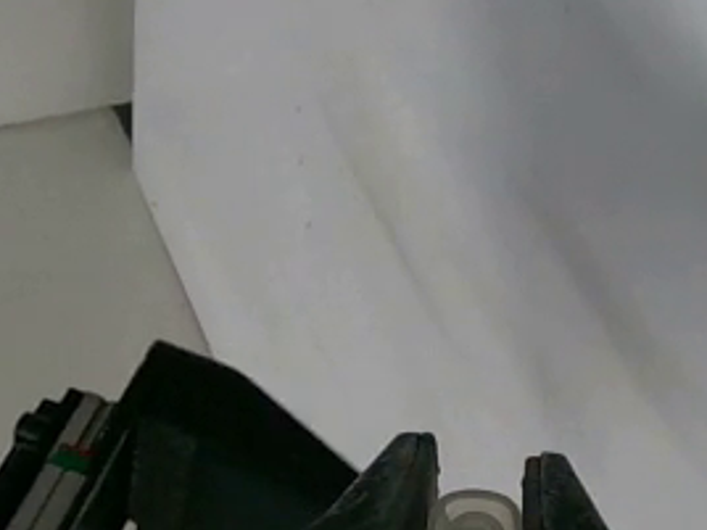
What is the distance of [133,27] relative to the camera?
0.915 metres

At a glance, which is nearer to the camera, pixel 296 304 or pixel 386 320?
pixel 386 320

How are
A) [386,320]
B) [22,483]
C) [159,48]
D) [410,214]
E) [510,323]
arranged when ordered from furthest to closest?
[159,48] → [386,320] → [410,214] → [510,323] → [22,483]

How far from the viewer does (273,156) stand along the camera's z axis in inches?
24.32

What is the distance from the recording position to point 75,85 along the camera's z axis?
3.101ft

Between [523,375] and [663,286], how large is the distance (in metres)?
0.106

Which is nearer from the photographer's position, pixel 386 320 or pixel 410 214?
pixel 410 214

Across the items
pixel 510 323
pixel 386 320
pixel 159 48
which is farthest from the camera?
pixel 159 48

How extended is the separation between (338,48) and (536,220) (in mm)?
166

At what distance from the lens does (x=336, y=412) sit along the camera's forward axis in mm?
628

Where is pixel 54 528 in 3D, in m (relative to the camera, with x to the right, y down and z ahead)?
(-0.054, 0.049, 0.198)

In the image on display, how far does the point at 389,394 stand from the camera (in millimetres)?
546

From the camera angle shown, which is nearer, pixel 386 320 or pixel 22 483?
pixel 22 483

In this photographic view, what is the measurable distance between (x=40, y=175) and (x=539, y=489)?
2.878 feet

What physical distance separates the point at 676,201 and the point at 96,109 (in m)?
0.753

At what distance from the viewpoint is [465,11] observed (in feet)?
1.276

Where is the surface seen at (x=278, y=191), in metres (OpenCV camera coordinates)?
(-0.042, -0.042, 0.629)

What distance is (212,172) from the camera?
0.739 metres

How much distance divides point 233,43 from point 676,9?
38.8 cm

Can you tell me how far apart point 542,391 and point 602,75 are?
135mm

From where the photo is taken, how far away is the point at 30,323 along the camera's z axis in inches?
34.09

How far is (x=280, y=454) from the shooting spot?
21.4 cm

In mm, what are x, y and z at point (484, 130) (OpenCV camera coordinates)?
(50, -51, 396)
